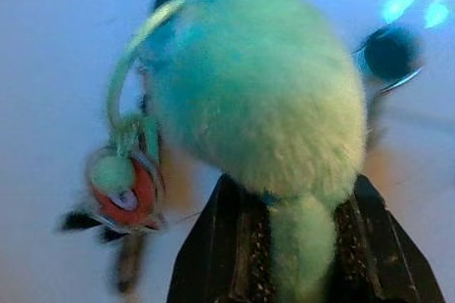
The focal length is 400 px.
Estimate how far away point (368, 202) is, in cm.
7.9
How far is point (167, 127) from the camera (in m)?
0.084
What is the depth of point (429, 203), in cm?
12.3
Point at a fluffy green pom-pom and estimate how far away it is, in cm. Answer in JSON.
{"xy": [113, 176], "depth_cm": 12.1}
